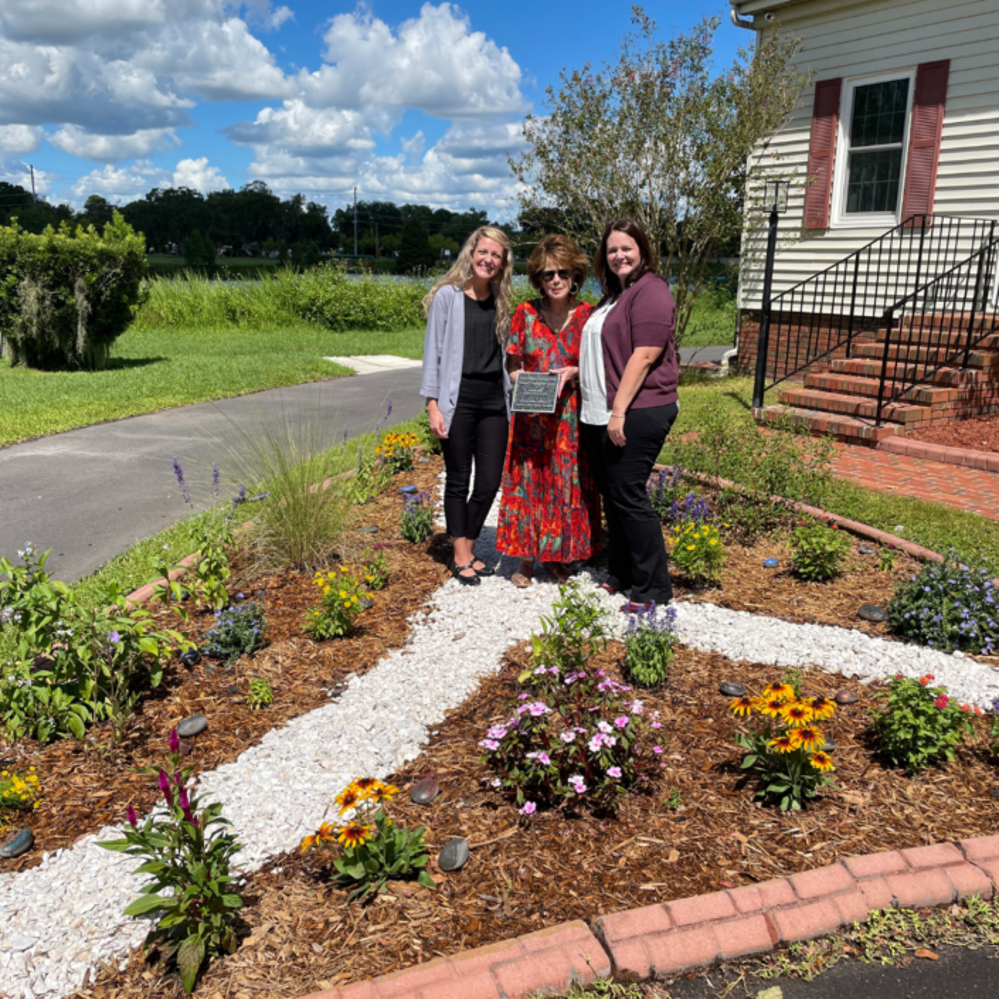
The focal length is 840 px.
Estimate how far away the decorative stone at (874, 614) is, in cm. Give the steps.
Edges: (857, 610), (888, 616)
Actual span: about 15.5 cm
Apparent span = sqrt((888 - 857)^2 + (616 - 610)^2) = 32 px
Depth = focal length * actual span / apparent span = 840 * 15.5 / 32 = 406.9 cm
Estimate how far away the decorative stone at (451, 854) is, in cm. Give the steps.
Edges: (454, 837), (454, 871)
Actual span: about 9.6 cm
Apparent span = 871 - 837 = 34 px
Depth = focal length * actual span / apparent span = 840 * 9.6 / 34 = 237.2 cm
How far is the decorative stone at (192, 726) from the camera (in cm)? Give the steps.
Edges: (177, 732), (207, 720)
Actual span: about 11.9 cm
Apparent span = sqrt((207 - 177)^2 + (732 - 720)^2) = 32 px
Depth = focal length * actual span / apparent span = 840 * 11.9 / 32 = 312.4 cm
